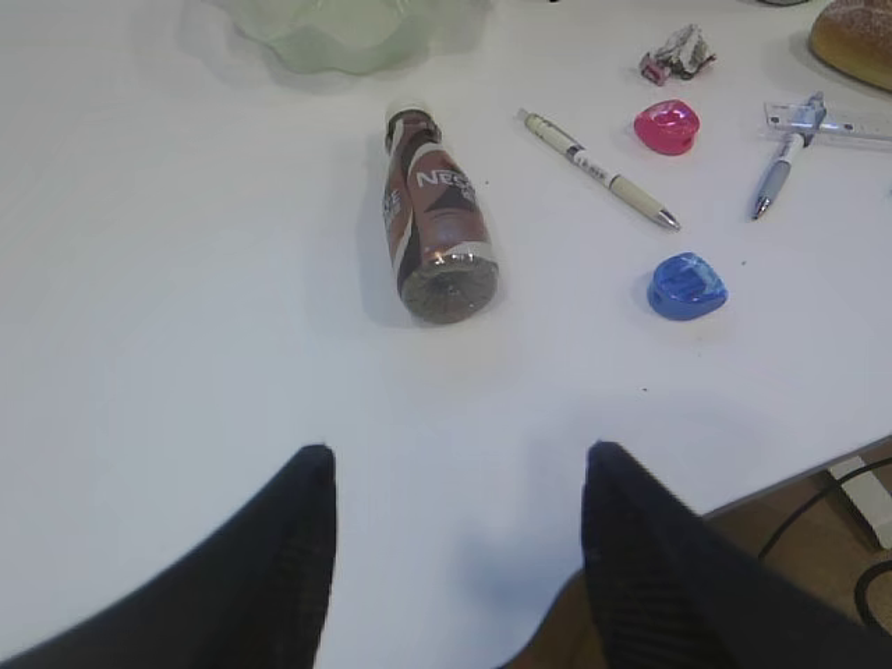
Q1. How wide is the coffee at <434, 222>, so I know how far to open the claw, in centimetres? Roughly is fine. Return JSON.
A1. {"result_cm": 6}

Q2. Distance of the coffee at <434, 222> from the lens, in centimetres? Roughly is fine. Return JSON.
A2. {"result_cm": 37}

